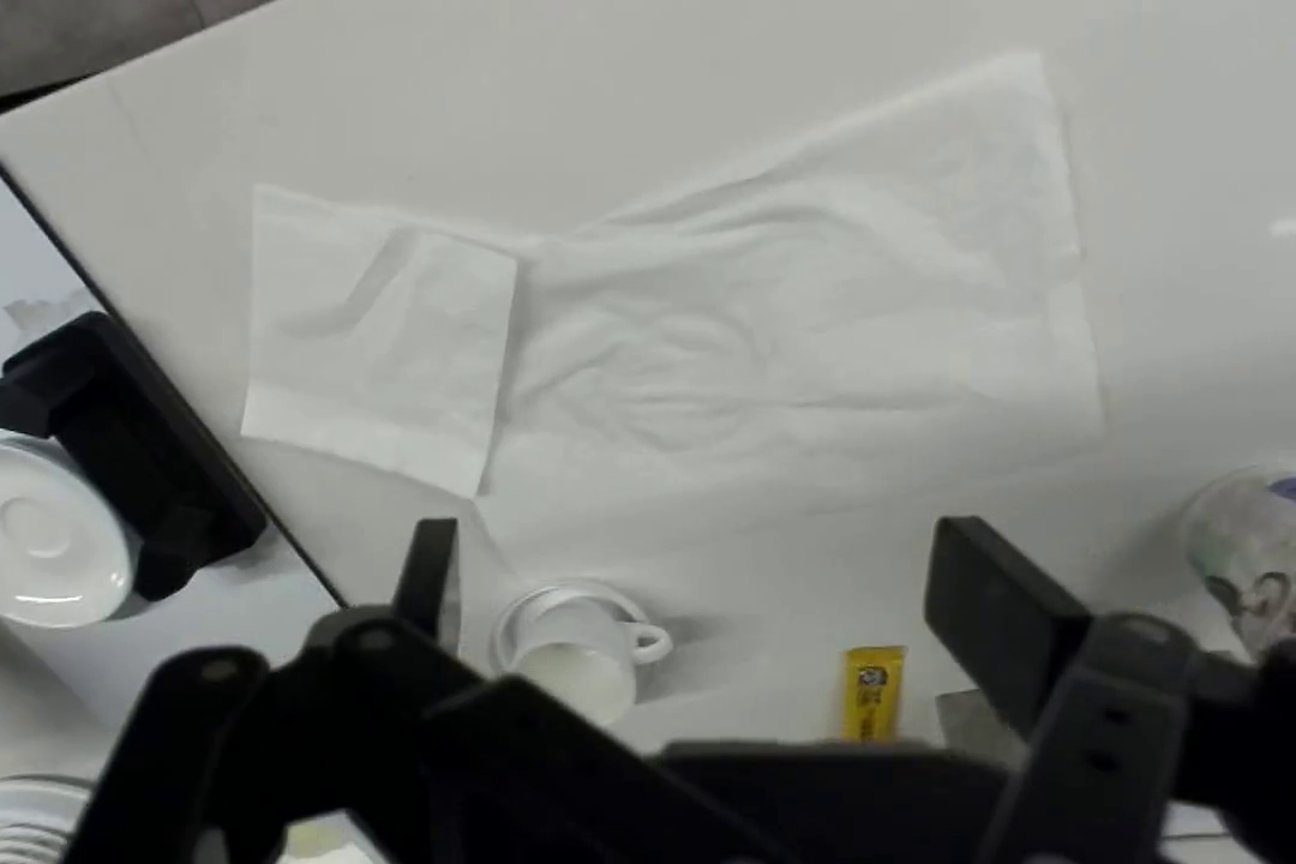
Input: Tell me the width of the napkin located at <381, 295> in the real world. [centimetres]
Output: 12.0 centimeters.
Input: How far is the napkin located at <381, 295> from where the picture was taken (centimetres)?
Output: 39.7 centimeters.
